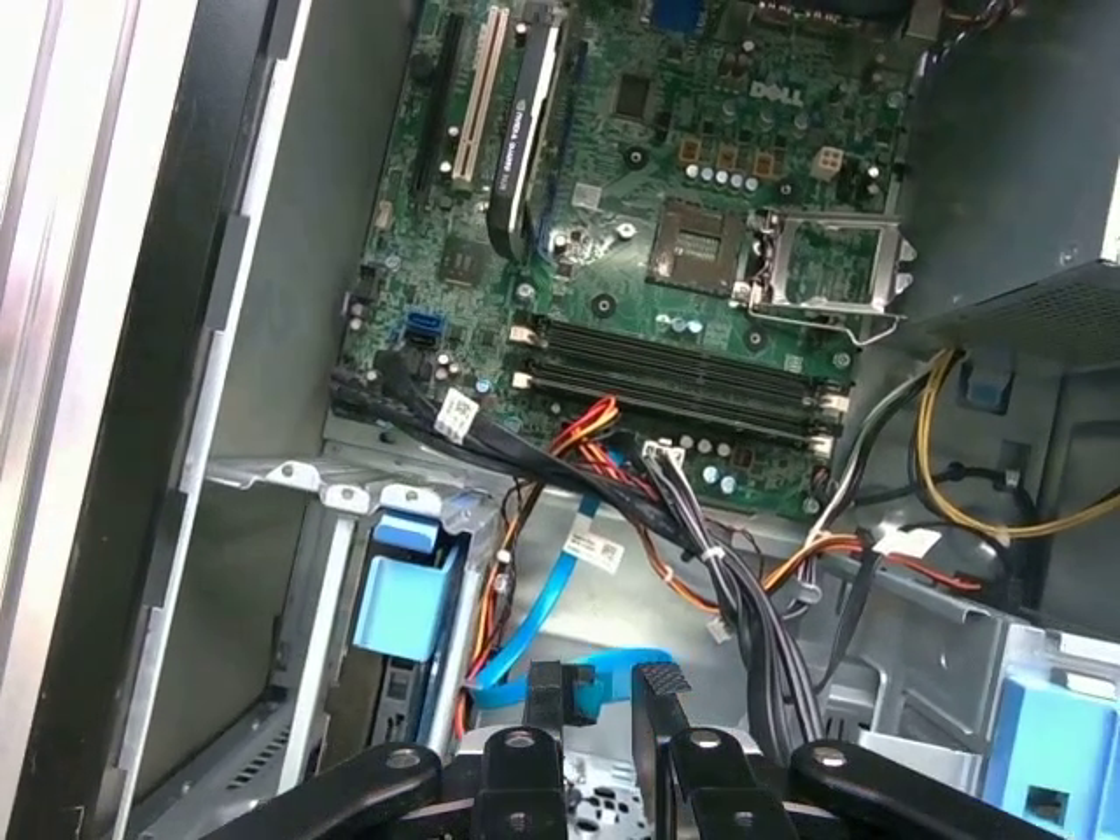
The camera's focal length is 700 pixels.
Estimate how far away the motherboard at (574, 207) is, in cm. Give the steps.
Real size ≈ 25.1 cm
Edge pixels: (385, 160), (900, 288)
Size in pixels = sqrt((900 - 385)^2 + (288 - 160)^2) = 531 px
Depth = focal length * real size / size in pixels = 700 * 25.1 / 531 = 33.1 cm
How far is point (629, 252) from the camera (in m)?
0.34
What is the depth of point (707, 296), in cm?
34.0
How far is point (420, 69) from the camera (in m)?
0.34
